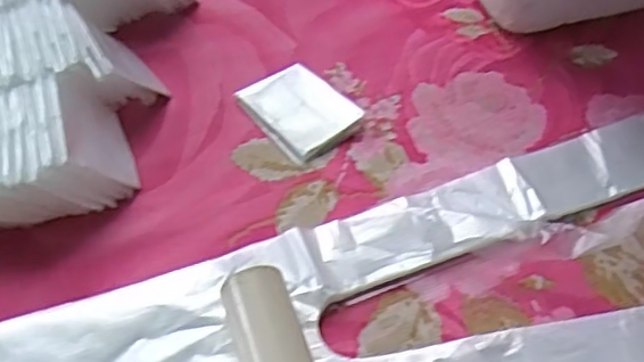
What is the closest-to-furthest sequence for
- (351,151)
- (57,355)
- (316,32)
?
1. (57,355)
2. (351,151)
3. (316,32)

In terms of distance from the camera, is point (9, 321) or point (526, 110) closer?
point (9, 321)

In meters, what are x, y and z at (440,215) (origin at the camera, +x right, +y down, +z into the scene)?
(0.078, 0.023, 0.434)

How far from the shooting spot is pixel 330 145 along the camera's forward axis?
498mm

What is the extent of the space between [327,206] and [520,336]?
15.3cm

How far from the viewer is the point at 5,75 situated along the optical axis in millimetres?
465

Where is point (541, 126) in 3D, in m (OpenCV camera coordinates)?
(0.168, -0.042, 0.510)

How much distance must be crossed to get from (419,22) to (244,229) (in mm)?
256

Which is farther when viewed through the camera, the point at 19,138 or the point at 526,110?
the point at 526,110

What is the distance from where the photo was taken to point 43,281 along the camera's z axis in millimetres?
425

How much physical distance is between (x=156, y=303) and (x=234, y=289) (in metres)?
0.059

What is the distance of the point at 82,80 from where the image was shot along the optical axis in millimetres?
484

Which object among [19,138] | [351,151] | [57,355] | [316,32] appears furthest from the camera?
[316,32]

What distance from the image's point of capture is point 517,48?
0.562 metres

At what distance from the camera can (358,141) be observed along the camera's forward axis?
502 mm

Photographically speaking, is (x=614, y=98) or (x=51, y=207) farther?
(x=614, y=98)

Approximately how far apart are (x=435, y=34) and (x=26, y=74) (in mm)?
327

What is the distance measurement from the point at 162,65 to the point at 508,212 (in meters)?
0.298

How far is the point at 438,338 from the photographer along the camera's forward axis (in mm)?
406

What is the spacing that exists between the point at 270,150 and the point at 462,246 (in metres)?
0.159

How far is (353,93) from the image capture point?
53.2cm

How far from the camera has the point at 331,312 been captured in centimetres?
41.6

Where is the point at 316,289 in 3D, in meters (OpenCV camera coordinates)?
(-0.003, 0.068, 0.416)
